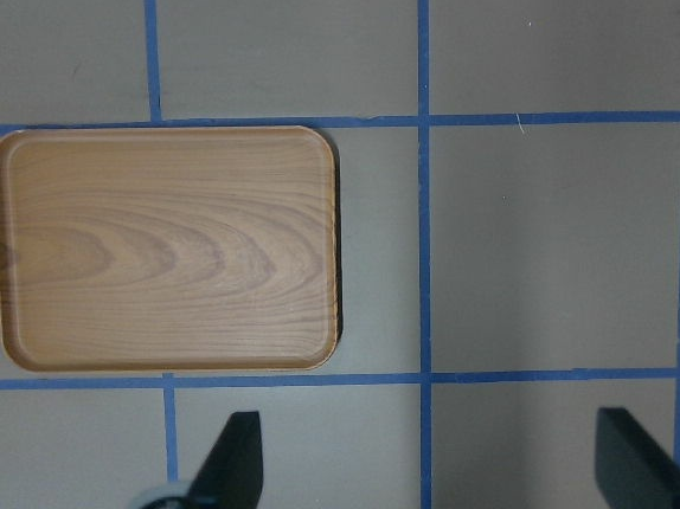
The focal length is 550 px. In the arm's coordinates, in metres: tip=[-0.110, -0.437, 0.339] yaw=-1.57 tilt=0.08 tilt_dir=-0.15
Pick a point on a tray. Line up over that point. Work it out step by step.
Tray: at (167, 249)
Spot straight below the gripper: (394, 275)
Error right in the picture ~ -0.209 m
Error up in the picture ~ 0.029 m
Picture right, in the arm's axes = (cos(yaw), sin(yaw)) = (cos(-1.57), sin(-1.57)) = (0.001, -1.000)
Picture up, in the arm's axes = (-sin(yaw), cos(yaw)) = (1.000, 0.001)
Move = error right * picture right + error up * picture up = -0.209 * (0.001, -1.000) + 0.029 * (1.000, 0.001) = (0.029, 0.209) m
New position = tip + move = (-0.110, -0.437) + (0.029, 0.209) = (-0.081, -0.228) m
Distance to move = sqrt(0.029**2 + 0.209**2) = 0.211 m
Lined up already (within 0.02 m)? 0.211 >= 0.02, so no
